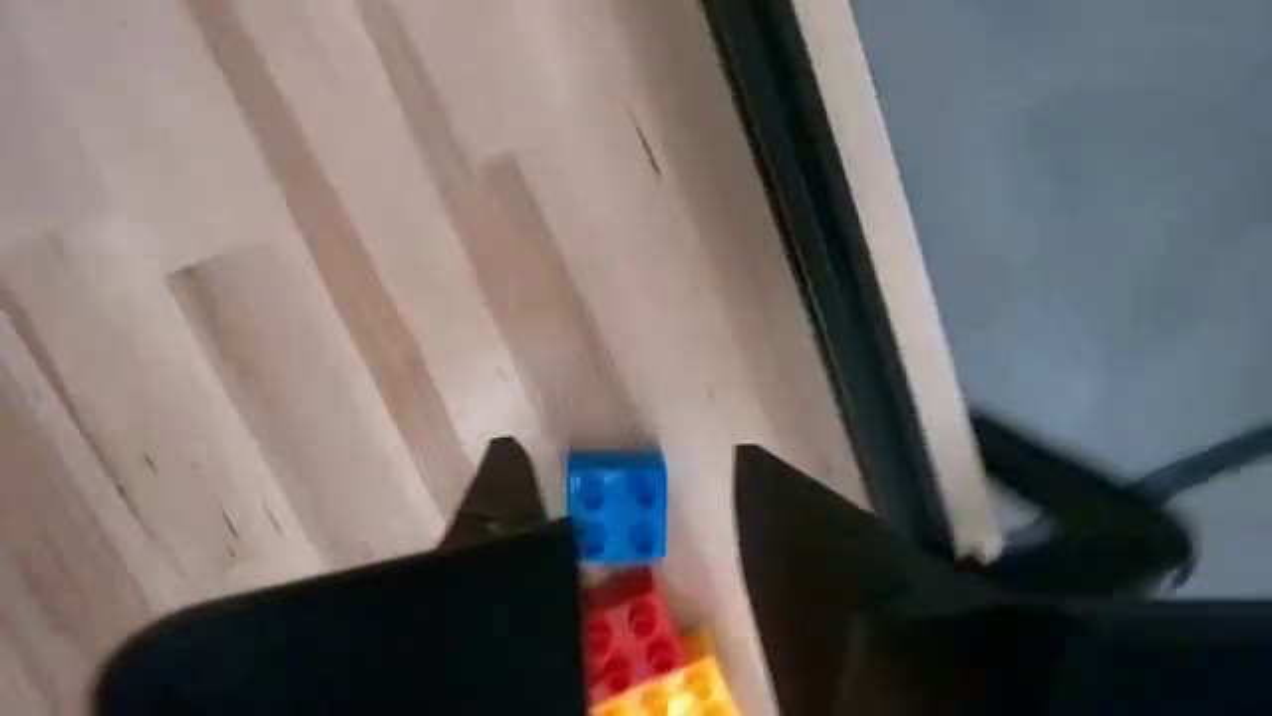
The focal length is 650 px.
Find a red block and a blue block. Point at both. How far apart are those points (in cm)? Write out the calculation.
Red block: at (633, 647), depth ≈ 21.3 cm
Blue block: at (617, 480), depth ≈ 20.3 cm
Difference in the image plane ≈ 5.7 cm
Depth difference = 21.3 − 20.3 = 1.0 cm
Straight-line distance = √(difference in the image plane² + depth difference²) = √(5.7² + 1.0²) = 5.8 cm
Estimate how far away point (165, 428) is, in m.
0.203
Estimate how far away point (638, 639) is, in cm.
21.1
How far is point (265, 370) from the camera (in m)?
0.203
